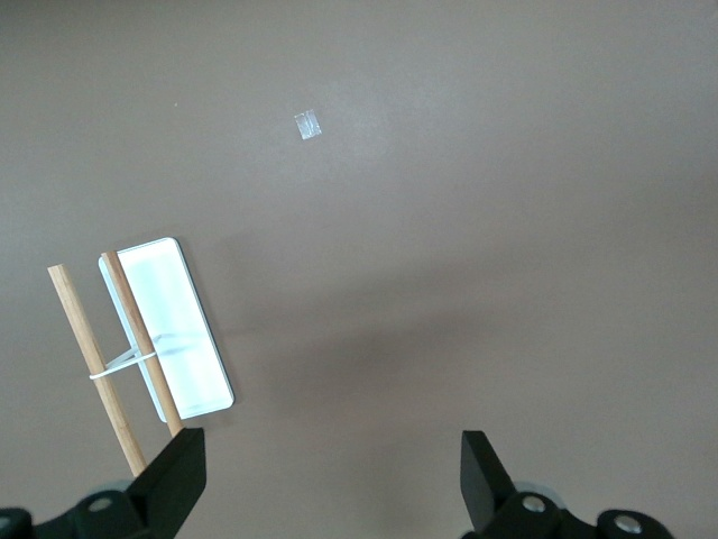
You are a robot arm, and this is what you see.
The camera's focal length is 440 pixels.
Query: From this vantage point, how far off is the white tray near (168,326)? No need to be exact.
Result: Around 58 centimetres.
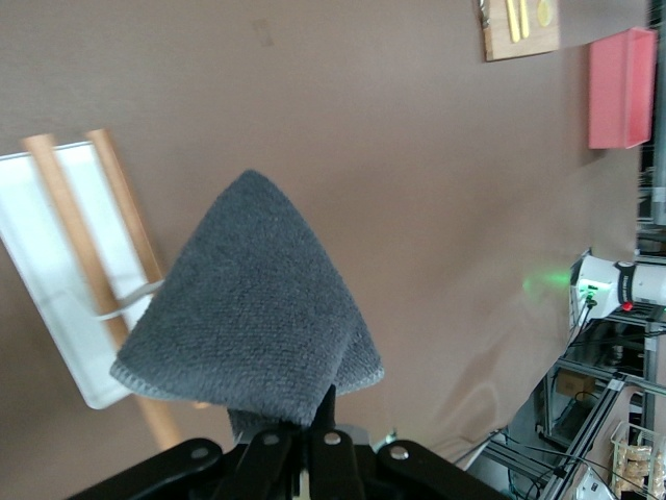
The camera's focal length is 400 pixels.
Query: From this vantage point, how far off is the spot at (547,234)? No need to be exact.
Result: Around 110 centimetres.
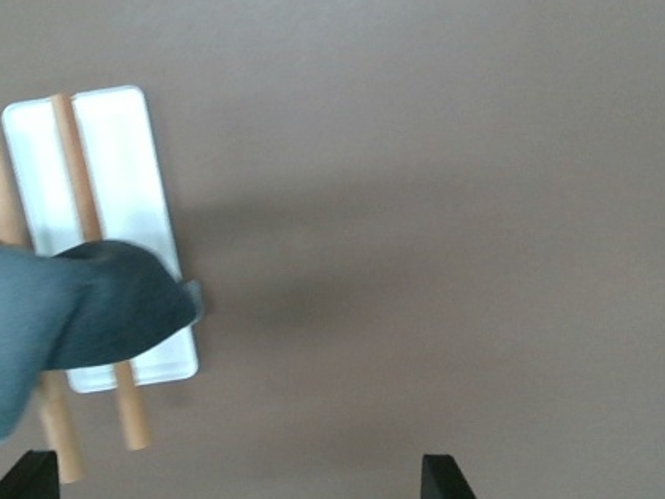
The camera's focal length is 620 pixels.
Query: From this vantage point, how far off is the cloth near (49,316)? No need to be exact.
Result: Around 32 centimetres.
